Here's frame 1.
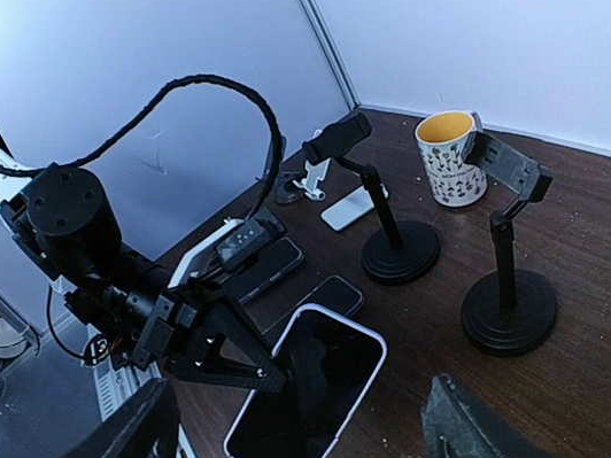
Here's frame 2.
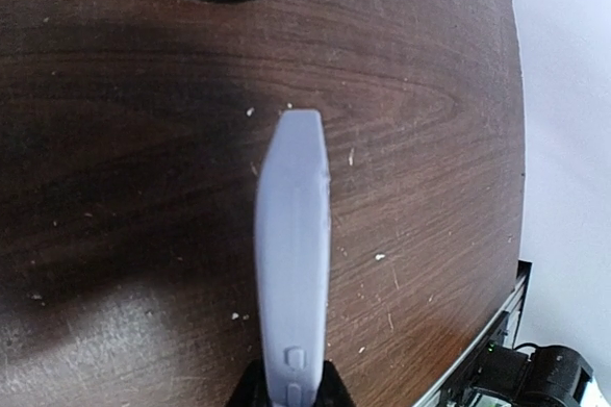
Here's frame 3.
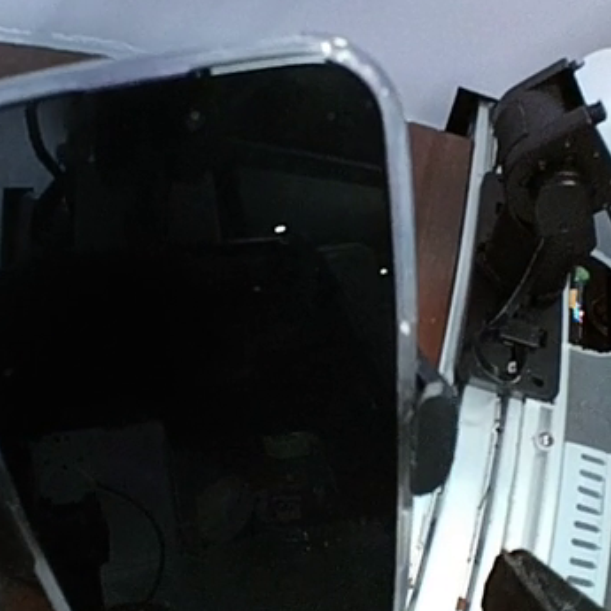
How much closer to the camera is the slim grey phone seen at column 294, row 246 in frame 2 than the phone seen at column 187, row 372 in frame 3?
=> 3.7 cm.
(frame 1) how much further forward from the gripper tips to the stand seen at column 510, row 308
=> 21.8 cm.
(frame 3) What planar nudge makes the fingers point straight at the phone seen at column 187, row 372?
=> 0.9 cm to the left, 3.6 cm up.
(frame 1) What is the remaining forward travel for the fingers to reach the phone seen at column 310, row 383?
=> 12.3 cm.
